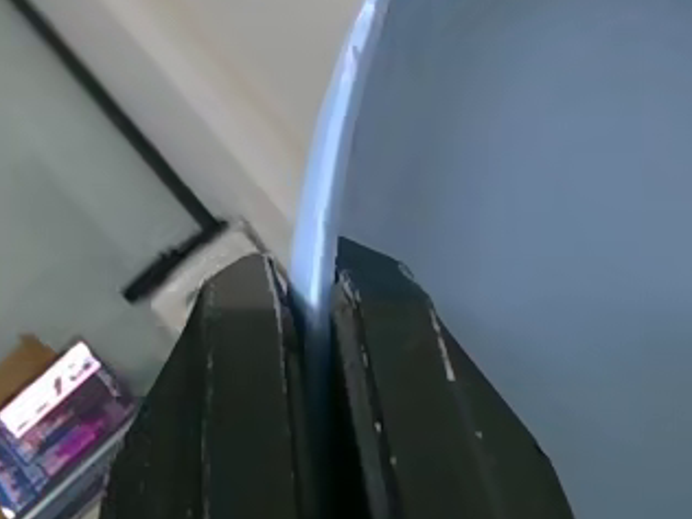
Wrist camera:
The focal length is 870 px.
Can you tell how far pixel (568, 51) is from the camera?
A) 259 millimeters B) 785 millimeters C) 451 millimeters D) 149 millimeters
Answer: D)
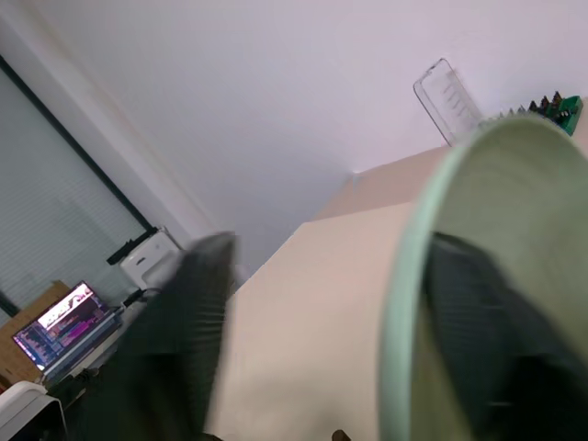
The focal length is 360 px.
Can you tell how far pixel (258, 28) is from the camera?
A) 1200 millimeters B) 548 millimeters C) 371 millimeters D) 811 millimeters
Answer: D)
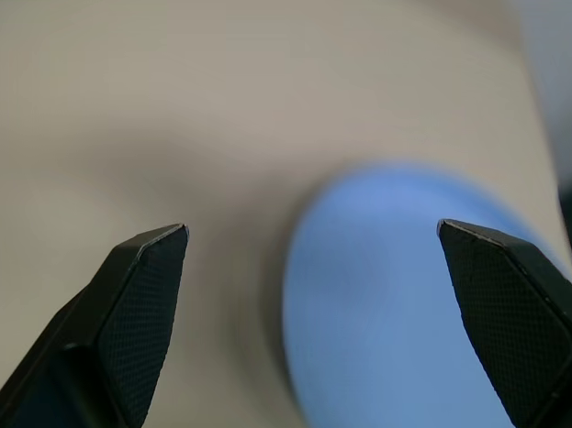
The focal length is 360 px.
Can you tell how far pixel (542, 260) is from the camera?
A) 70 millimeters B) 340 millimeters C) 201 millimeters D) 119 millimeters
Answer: A)
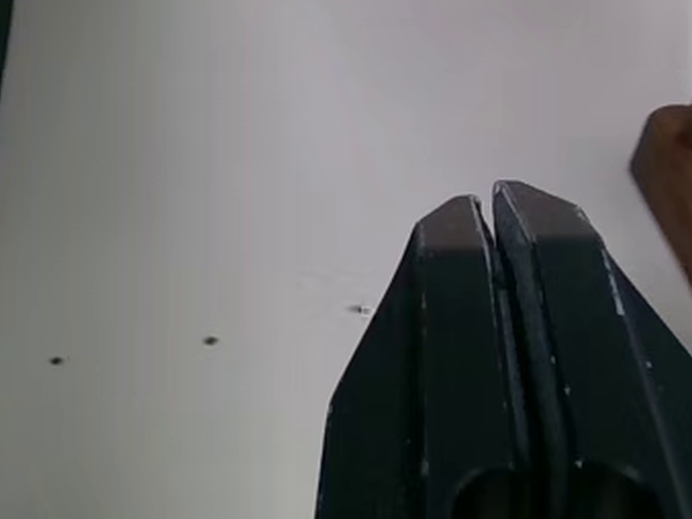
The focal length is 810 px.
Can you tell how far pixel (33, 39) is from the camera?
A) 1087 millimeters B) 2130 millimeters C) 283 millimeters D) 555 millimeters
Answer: C)
